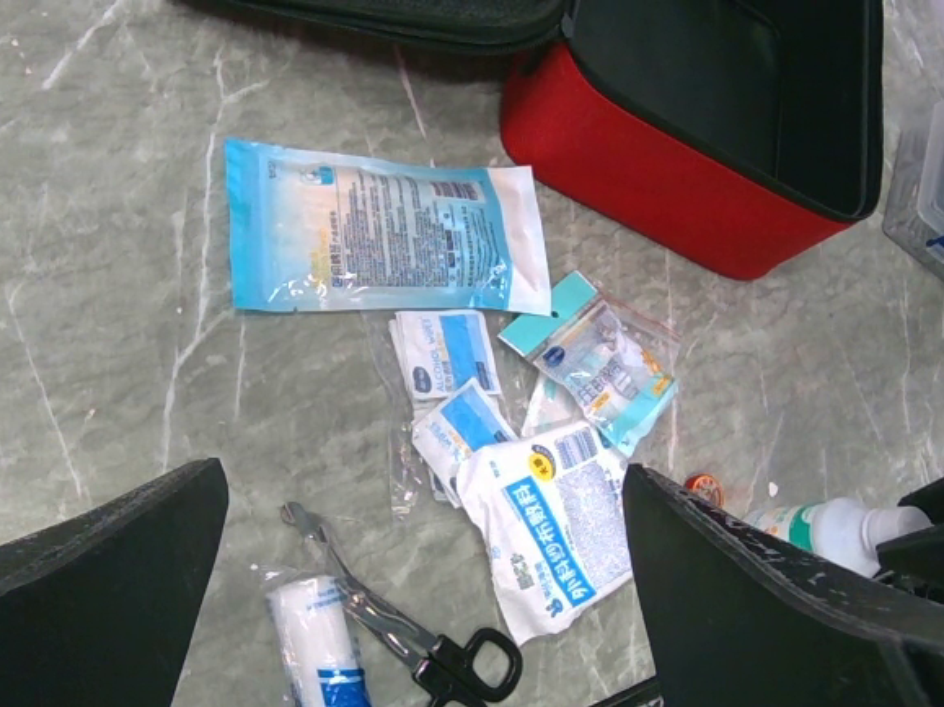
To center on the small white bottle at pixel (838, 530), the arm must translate right.
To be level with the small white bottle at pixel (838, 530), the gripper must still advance 4 inches.
